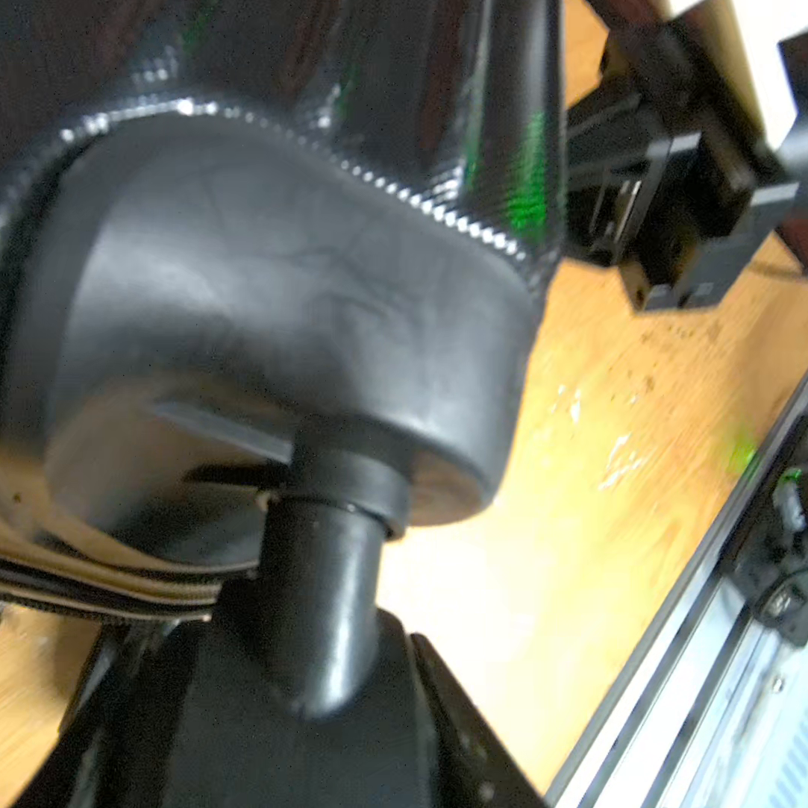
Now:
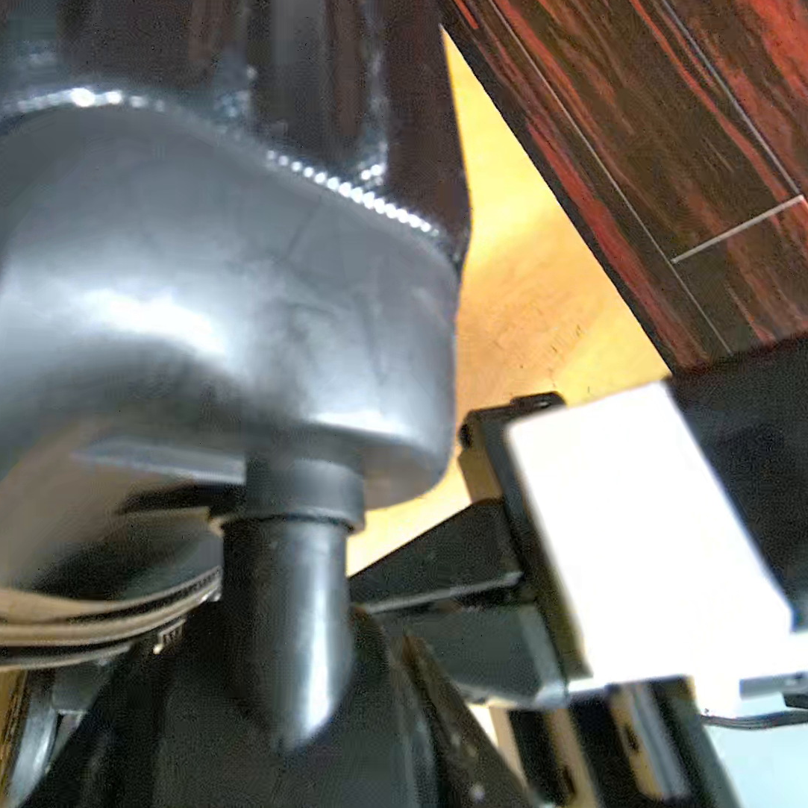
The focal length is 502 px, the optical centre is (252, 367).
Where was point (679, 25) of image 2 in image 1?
out of view
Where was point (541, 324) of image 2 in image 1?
hidden
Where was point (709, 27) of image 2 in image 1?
out of view
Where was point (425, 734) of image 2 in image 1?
on the gripper
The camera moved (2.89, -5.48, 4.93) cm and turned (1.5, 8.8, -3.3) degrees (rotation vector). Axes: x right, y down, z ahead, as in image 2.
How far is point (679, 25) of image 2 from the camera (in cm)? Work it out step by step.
In image 1: out of view, so can't triangulate
Estimated depth ≈ 45.9 cm
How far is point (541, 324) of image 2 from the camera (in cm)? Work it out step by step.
In image 1: hidden, so can't triangulate
Estimated depth ≈ 46.9 cm
